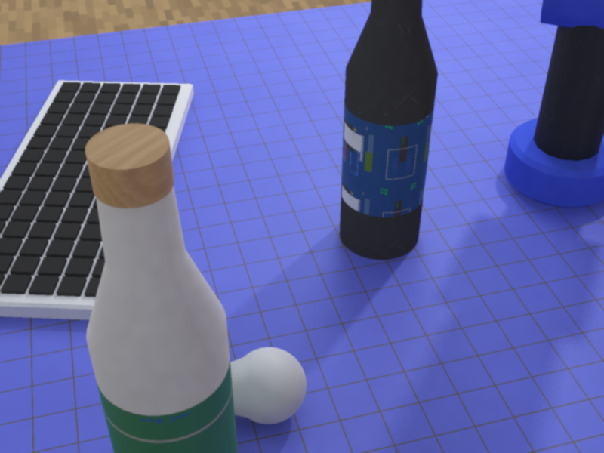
> How much distance lies between the spot at pixel x=290, y=367 and the bottle at pixel x=154, y=308, point to point (centimetres)?
15.9
> How far off is the bottle at pixel x=154, y=308 from whoever took this picture (centimetres)?
31.6
> Depth check: is the bulb at pixel x=267, y=385 in front of the keyboard at pixel x=62, y=195 from the camera's point of view? (Y/N)
Y.
> How much distance separates the camera from the spot at pixel x=290, y=367 (centimetres)?
45.9
> Camera distance of the spot at pixel x=192, y=351 (centimetres)?
32.9
> the spot at pixel x=271, y=6 vs the spot at pixel x=111, y=377, which is further away
spot at pixel x=271, y=6
